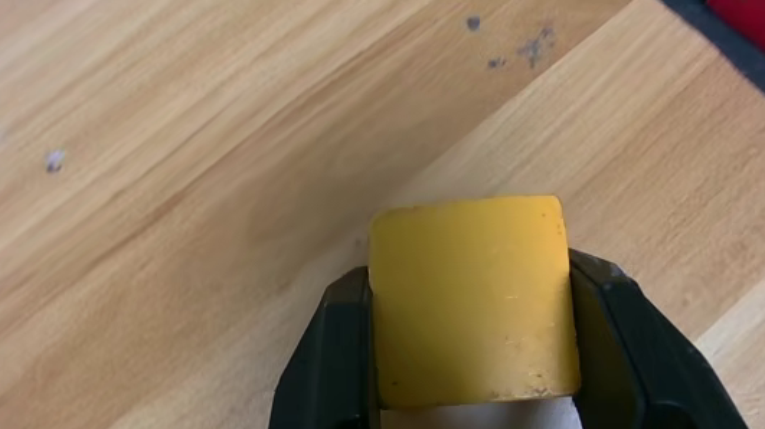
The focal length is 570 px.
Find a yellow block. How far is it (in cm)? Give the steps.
Location: (471, 304)
Edges: (462, 202), (481, 402)
Size in the image = sqrt((481 - 462)**2 + (402 - 202)**2) = 201 px
True size ~ 3.9 cm
Distance from the camera = focal length * true size / size in the image = 570 * 3.9 / 201 = 11.1 cm
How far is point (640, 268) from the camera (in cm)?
15.2
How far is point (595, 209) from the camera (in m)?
0.16
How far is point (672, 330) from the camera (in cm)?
9.2
